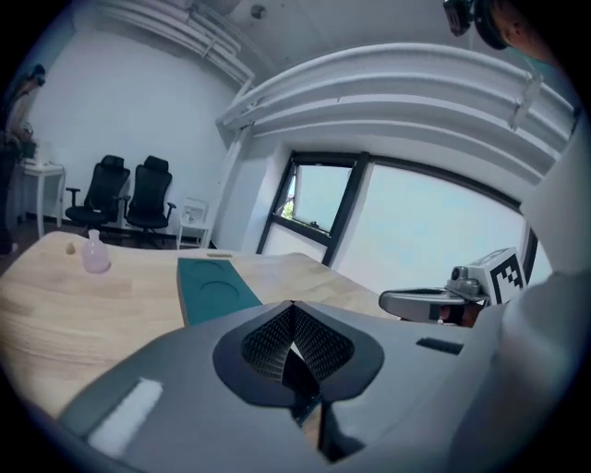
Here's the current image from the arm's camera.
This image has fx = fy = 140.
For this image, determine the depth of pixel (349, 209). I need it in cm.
120.5 cm.
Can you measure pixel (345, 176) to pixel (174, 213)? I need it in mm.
2471 mm.
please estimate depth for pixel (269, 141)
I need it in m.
1.616 m.
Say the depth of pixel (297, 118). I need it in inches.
50.6 in.
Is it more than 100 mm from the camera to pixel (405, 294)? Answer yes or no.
Yes.
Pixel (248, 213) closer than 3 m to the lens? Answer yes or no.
Yes.
